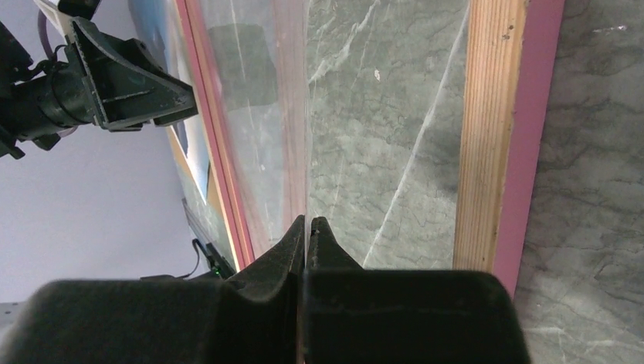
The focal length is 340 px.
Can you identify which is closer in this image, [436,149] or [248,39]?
[436,149]

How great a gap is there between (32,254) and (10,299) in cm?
10.4

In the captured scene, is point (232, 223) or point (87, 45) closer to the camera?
point (87, 45)

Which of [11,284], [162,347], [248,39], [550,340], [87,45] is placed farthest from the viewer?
[11,284]

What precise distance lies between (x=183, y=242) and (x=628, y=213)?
0.90m

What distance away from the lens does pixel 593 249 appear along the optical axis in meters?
0.10

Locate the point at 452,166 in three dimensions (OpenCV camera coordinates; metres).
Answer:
(0.053, -0.006, 0.135)

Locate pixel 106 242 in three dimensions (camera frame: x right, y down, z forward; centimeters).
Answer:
(-48.4, 13.6, 75.3)

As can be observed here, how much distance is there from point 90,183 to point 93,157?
5.7 cm

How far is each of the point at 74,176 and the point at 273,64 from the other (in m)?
0.65

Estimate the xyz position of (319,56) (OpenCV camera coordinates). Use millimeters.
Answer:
(-2, -70, 188)

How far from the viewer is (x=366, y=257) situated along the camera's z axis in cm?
21.1

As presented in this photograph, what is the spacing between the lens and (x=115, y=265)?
779mm

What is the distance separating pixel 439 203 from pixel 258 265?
91 mm

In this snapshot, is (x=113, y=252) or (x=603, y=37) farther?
(x=113, y=252)

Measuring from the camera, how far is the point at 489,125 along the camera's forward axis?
3.72 inches

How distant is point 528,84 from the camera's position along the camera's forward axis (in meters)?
0.09

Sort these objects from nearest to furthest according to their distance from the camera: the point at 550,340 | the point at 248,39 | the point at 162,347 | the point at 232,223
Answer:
the point at 162,347 < the point at 550,340 < the point at 248,39 < the point at 232,223

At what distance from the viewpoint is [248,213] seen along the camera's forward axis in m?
0.40

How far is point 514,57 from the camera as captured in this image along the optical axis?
84 millimetres

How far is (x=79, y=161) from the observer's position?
2.211ft

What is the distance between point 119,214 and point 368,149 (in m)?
0.75

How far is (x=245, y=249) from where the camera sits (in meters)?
0.43
